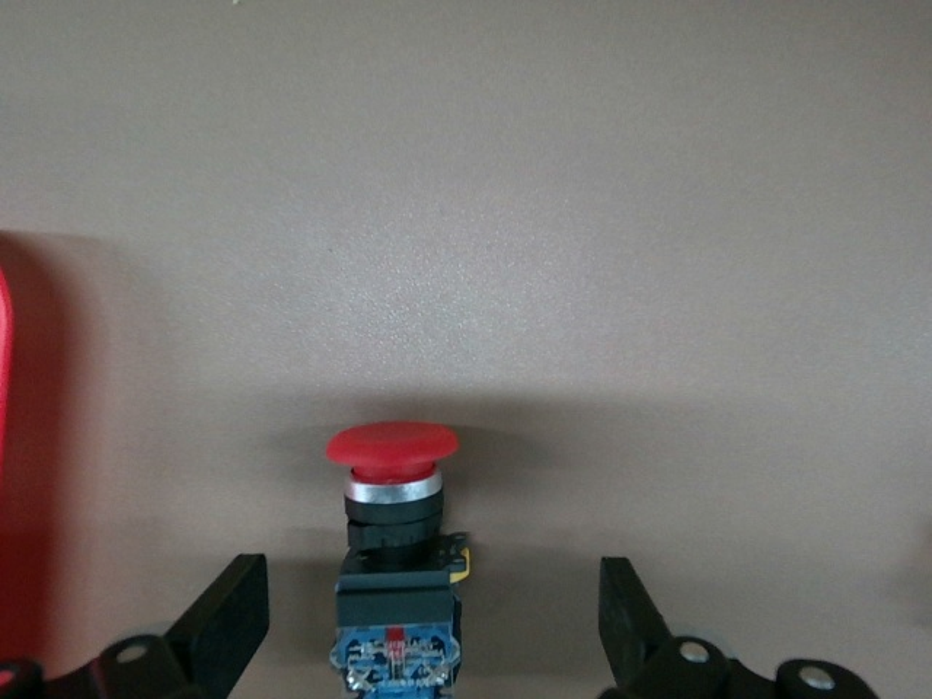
Prompt: Should the end effector go left or right so it's aligned with the red-capped button @ [386, 452]?
Response: Left.

